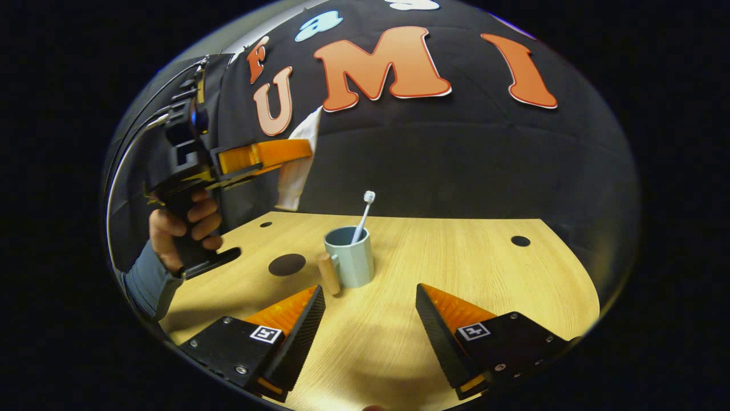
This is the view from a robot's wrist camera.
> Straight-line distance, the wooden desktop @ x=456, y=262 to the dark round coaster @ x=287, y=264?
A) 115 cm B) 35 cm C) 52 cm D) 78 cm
B
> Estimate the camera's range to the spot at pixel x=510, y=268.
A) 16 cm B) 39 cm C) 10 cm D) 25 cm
D
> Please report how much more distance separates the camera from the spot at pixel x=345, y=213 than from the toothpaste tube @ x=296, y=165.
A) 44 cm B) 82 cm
A
